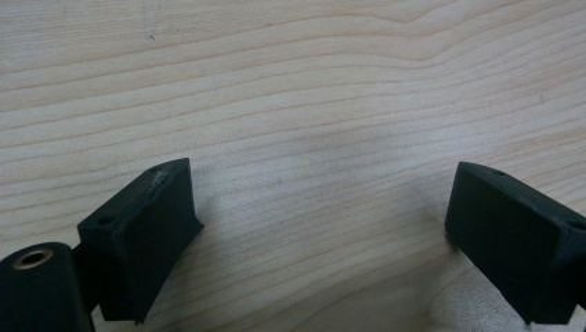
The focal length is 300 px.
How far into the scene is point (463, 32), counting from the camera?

It's roughly 14.0 cm from the lens.

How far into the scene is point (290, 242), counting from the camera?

It's roughly 9.7 cm from the lens.

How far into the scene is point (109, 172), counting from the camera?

It's roughly 10.8 cm from the lens.

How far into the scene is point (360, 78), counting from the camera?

It's roughly 12.8 cm from the lens.

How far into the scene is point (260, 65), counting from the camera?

It's roughly 13.1 cm from the lens.

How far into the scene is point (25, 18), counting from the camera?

It's roughly 14.4 cm from the lens.

